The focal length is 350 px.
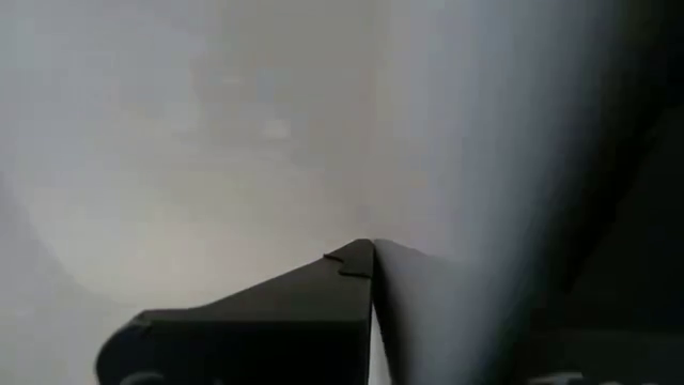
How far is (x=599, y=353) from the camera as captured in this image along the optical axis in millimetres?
56

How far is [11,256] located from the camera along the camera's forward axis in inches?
7.21
